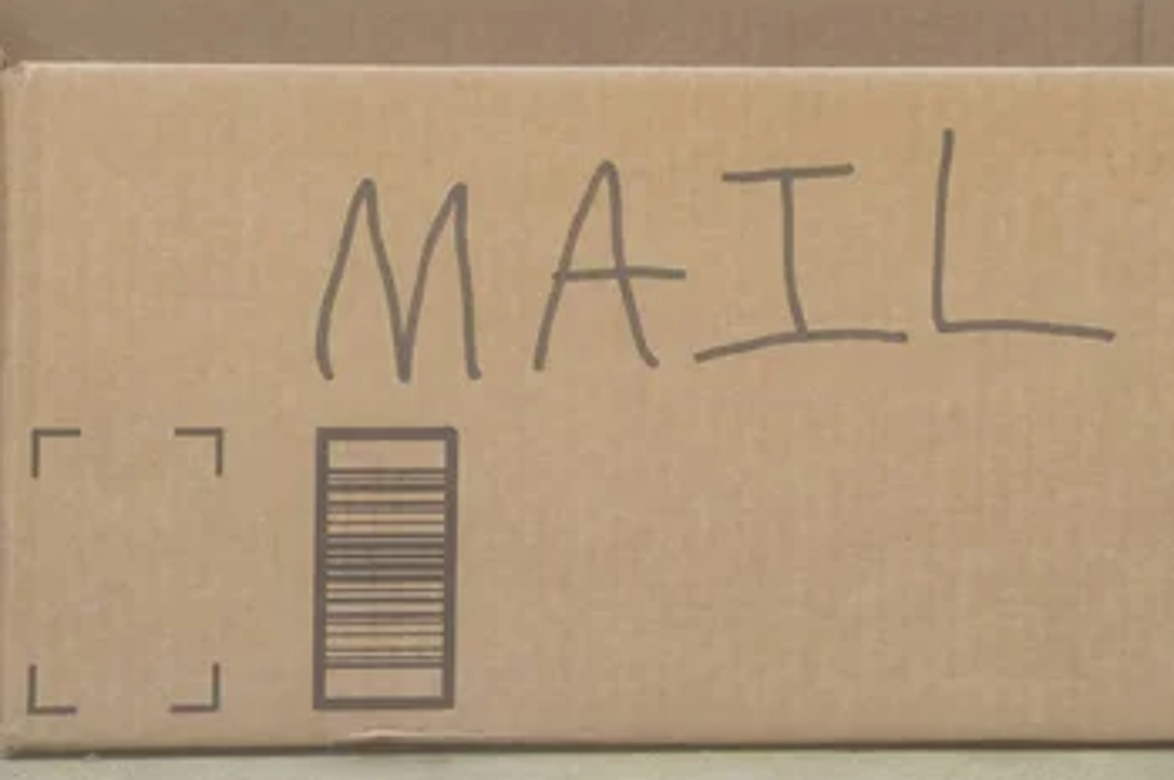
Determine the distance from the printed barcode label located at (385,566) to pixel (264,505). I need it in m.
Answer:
0.034 m
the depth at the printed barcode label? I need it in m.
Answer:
0.930 m
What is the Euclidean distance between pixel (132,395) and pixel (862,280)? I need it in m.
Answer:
0.185 m
